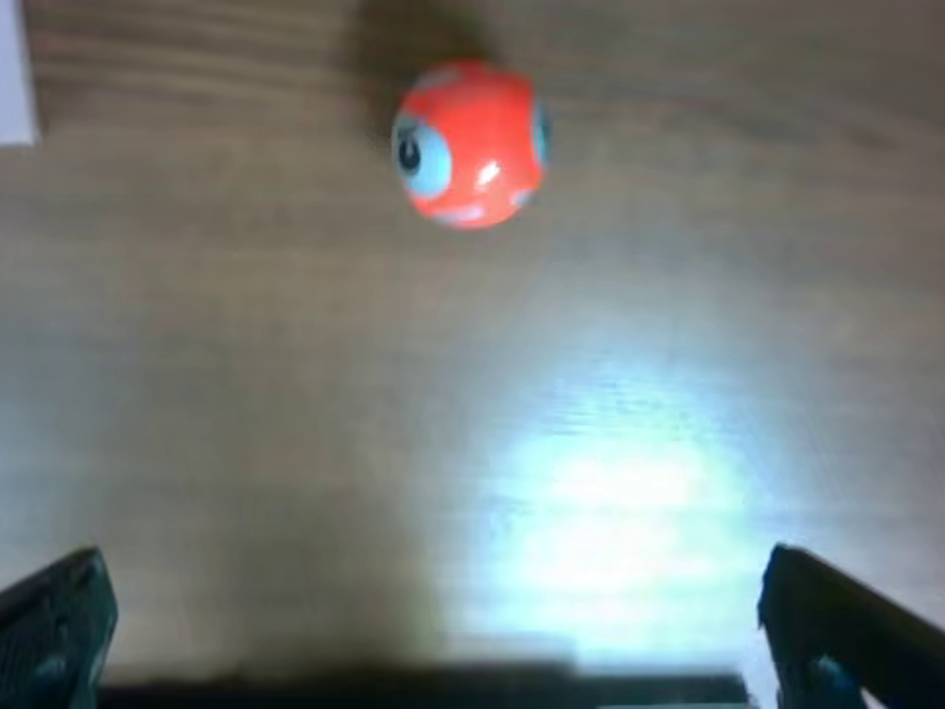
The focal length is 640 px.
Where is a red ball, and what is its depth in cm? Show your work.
Pixel: (473, 127)
Edges: (470, 62), (470, 227)
Size in the image = 227 - 62 = 165 px
Actual size ≈ 6.0 cm
Distance = focal length * actual size / size in the image = 640 * 6.0 / 165 = 23.3 cm
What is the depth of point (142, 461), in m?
0.32
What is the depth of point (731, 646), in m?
0.39
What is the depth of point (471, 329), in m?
0.31
